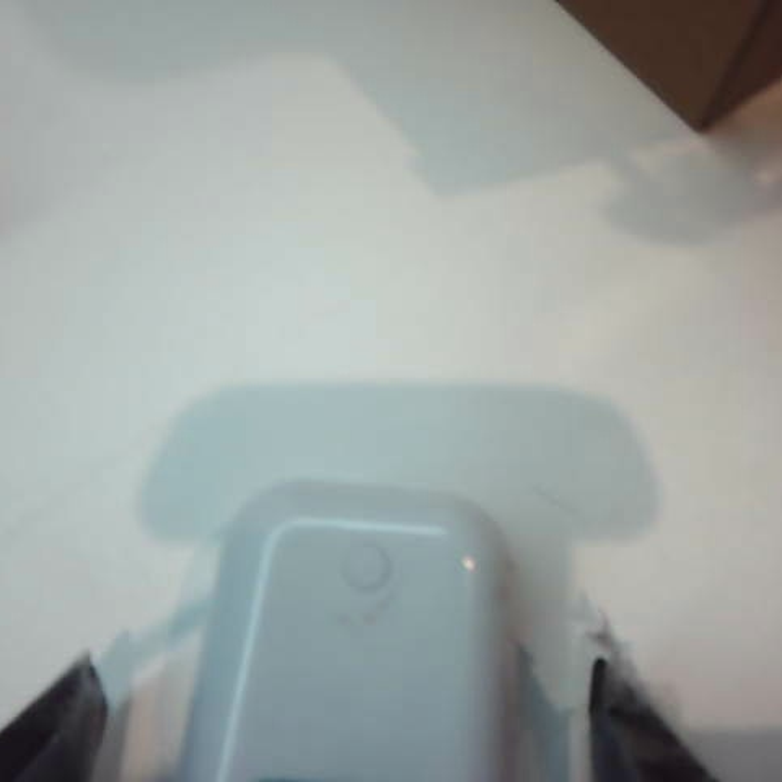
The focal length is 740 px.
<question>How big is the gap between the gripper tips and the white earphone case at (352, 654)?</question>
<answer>about 4 millimetres</answer>
